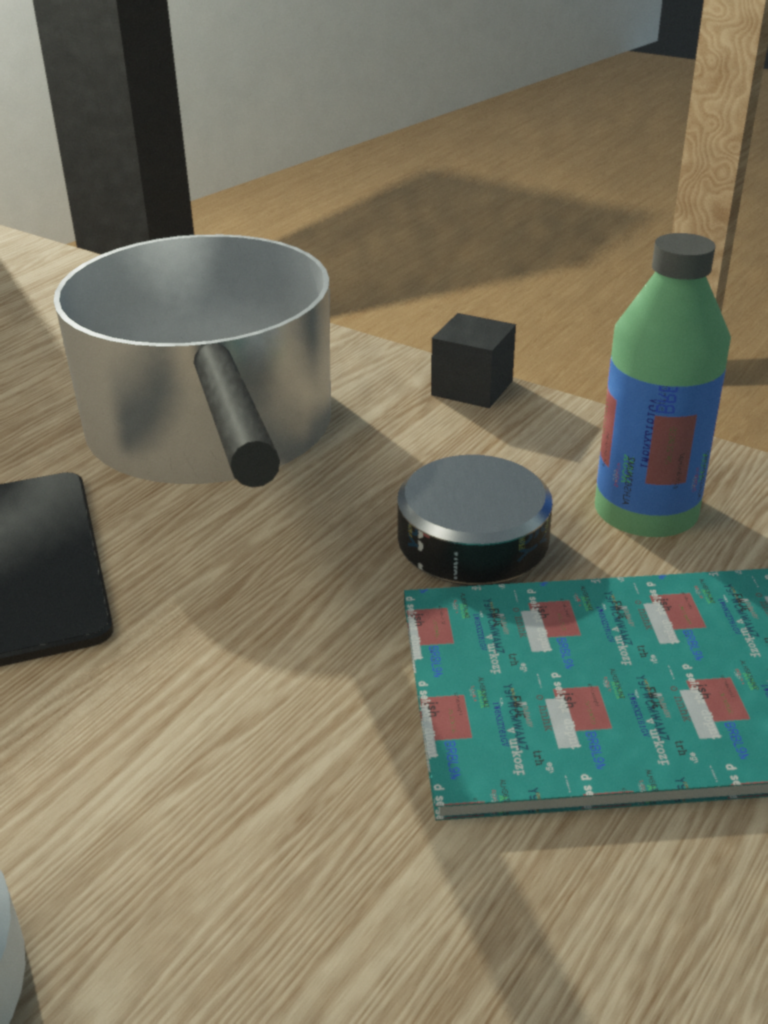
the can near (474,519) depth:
591 mm
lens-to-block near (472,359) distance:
743 mm
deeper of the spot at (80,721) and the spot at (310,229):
the spot at (310,229)
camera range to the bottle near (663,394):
583 mm
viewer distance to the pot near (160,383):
645 mm
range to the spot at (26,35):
2882 mm
